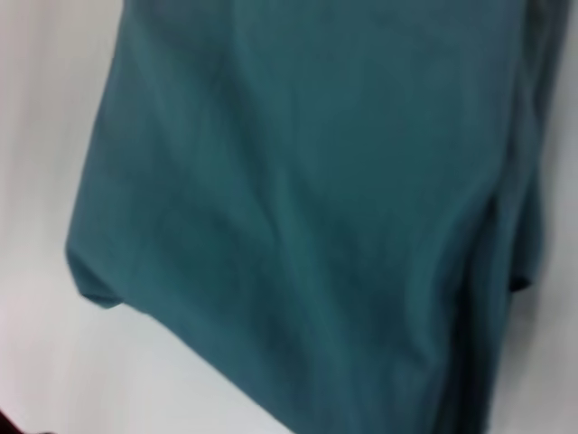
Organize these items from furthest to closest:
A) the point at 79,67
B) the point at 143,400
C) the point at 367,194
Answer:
the point at 79,67, the point at 143,400, the point at 367,194

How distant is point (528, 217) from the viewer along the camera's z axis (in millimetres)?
212

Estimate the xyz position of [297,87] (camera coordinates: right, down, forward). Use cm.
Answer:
(0.2, -6.5, 26.9)

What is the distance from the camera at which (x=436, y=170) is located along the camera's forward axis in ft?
0.75

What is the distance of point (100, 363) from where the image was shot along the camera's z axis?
0.39 metres

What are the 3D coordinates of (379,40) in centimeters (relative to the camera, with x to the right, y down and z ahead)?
(3.8, -8.0, 24.5)

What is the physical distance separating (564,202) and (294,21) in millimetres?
151

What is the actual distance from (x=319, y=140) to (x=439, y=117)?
58 mm

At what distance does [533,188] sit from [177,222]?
16.9 cm

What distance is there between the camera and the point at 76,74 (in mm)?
436

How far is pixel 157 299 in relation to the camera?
0.28m

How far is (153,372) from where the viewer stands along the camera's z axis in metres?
0.35

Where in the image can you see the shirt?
(316, 199)

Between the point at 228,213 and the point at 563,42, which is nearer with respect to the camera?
the point at 563,42

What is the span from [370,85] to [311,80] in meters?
0.03

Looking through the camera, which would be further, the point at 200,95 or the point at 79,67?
the point at 79,67

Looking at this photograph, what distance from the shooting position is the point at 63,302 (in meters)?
0.43

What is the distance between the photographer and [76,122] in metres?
0.44
